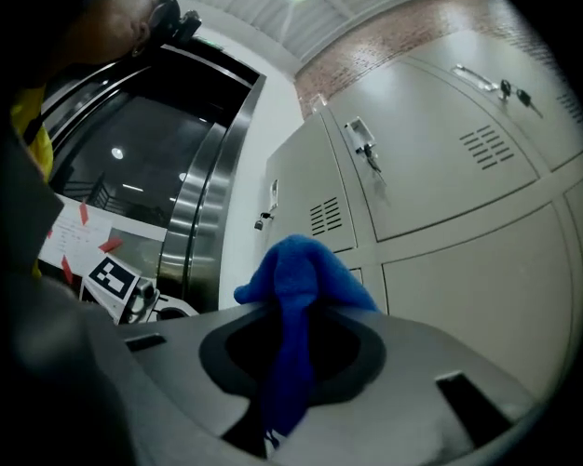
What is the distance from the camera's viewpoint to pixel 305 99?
4.260ft

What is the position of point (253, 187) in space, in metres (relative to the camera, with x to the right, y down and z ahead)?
(-0.141, -0.170, 0.502)

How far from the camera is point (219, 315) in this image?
0.07m

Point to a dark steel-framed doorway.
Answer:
[197,208]

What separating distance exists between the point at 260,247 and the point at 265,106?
1006mm

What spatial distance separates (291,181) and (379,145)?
0.23 meters

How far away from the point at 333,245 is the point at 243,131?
63.2cm

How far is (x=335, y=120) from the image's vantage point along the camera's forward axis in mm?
287

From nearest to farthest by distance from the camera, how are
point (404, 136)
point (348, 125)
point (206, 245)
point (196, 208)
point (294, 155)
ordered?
point (404, 136) < point (348, 125) < point (206, 245) < point (294, 155) < point (196, 208)

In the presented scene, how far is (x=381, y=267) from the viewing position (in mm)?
165

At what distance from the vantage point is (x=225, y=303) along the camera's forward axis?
328mm

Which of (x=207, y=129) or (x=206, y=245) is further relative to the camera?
(x=207, y=129)

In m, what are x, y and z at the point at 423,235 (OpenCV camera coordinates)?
(0.159, 0.004, 0.132)

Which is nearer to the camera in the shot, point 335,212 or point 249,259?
point 335,212

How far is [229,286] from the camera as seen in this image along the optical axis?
351mm

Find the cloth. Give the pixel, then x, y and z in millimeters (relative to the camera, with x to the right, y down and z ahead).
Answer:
(299, 272), at (5, 27, 94)

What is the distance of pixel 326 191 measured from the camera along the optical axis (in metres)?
0.27

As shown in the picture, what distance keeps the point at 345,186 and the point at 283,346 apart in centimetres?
24.6

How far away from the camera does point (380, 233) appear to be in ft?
0.57
